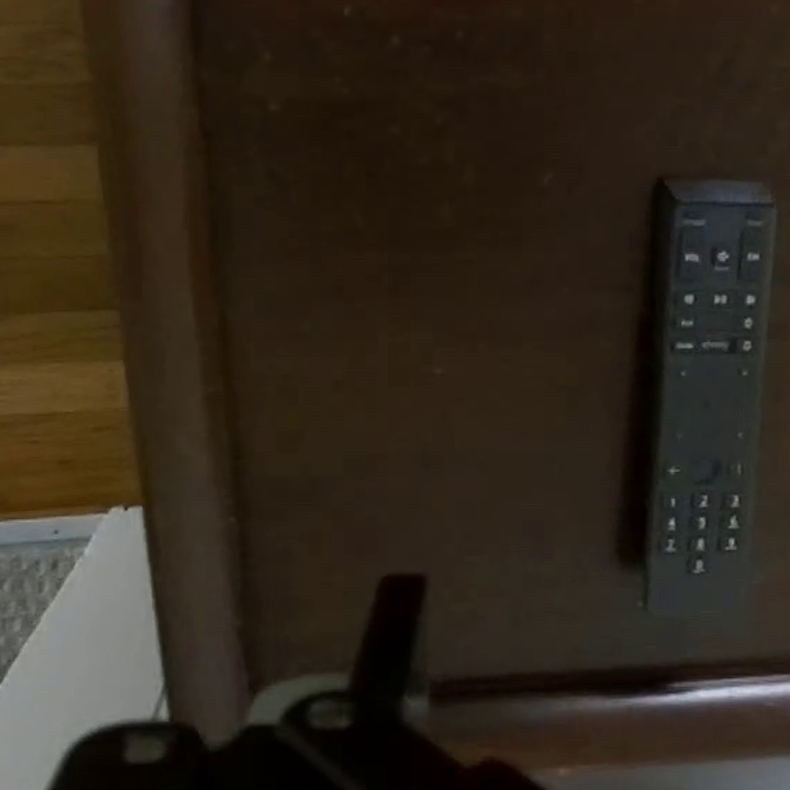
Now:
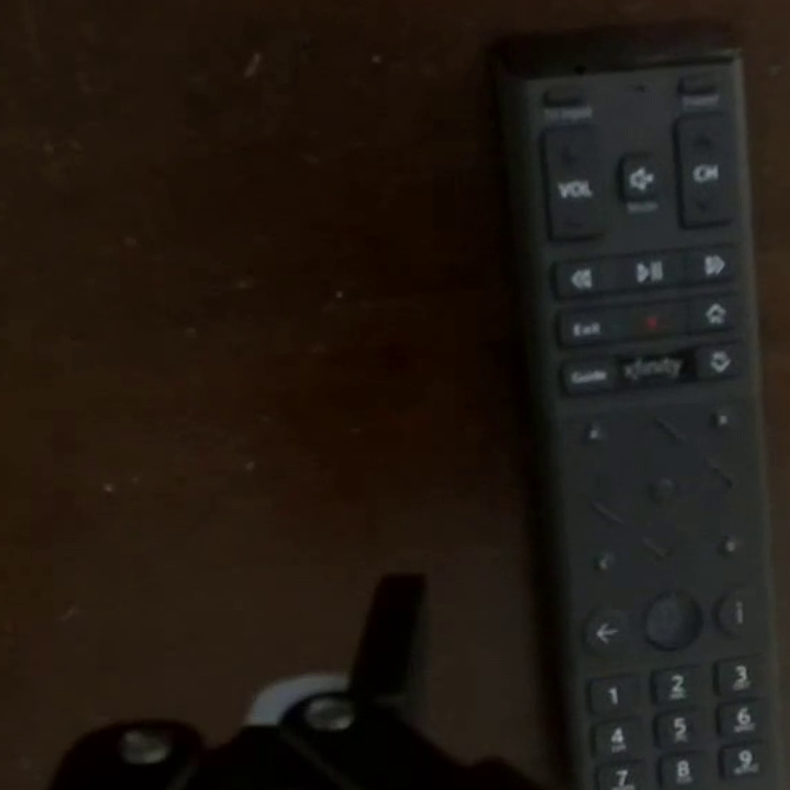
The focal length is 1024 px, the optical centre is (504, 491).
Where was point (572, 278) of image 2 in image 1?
[684, 298]
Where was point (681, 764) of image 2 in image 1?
[700, 540]
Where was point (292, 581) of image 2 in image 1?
[517, 429]
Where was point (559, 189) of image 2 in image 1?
[684, 256]
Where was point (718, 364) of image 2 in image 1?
[745, 347]
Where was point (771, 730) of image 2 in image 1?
[746, 534]
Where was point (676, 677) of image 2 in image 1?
[703, 496]
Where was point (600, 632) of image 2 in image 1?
[671, 470]
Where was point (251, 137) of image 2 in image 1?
[540, 210]
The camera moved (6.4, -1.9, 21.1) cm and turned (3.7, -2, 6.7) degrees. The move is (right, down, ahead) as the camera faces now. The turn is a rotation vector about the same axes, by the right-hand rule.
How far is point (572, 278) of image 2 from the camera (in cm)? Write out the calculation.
In image 1: (684, 298)
Lens distortion: small
With the camera's turn undone = (684, 298) rotated by (-3.7, 2, -6.7) degrees = (699, 343)
Parallax in x = 699 − 572 = 127 px
Pixels from centre = 699 − 504 = 195 px
Depth = (focal length × move right − pixels from centre × move ahead) ÷ parallax = (1024 × 6.4 − 195 × 21.1) ÷ 127 = (6553.6 − 4114.5) ÷ 127 = 2439.1 ÷ 127 = 19.2 cm
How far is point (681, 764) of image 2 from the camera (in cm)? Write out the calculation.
In image 1: (700, 540)
Lens distortion: small
With the camera's turn undone = (700, 540) rotated by (-3.7, 2, -6.7) degrees = (747, 581)
Parallax in y = 581 − 764 = -183 px
Pixels from centre = 581 − 491 = 90 px
Depth = (focal length × move down − pixels from centre × move ahead) ÷ parallax = (1024 × (-1.9) − 90 × 21.1) ÷ (-183) = (-1945.6 − 1899) ÷ (-183) = -3844.6 ÷ (-183) = 21.0 cm
